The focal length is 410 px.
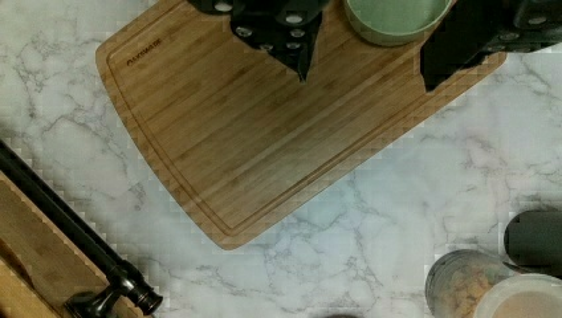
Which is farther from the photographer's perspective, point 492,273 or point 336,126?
point 336,126

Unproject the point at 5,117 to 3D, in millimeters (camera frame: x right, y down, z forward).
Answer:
(-350, -47, 510)

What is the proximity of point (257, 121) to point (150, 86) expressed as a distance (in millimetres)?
134

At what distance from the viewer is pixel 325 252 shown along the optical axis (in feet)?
1.595

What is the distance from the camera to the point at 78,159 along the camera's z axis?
0.505 meters

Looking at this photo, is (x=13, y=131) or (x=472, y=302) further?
(x=13, y=131)

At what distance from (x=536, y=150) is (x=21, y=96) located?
0.630 meters

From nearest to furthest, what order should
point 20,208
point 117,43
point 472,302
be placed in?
1. point 472,302
2. point 20,208
3. point 117,43

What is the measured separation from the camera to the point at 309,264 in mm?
486

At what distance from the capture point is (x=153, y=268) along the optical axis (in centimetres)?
49.4

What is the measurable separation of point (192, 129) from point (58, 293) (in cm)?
21.6

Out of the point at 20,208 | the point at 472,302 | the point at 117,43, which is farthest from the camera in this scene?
the point at 117,43

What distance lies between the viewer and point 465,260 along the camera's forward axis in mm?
448

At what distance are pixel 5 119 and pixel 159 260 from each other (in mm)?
261

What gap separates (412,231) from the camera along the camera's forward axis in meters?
0.483

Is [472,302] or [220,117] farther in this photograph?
[220,117]

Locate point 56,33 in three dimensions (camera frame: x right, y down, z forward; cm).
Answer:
(-28.7, -15.1, 51.0)

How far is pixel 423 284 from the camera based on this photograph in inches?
18.96

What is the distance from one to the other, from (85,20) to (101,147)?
6.26 inches

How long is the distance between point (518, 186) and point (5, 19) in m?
0.661

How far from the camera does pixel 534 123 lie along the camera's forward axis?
489 mm

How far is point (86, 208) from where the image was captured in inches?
19.74

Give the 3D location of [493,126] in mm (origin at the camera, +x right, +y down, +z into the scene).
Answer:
(246, -34, 488)
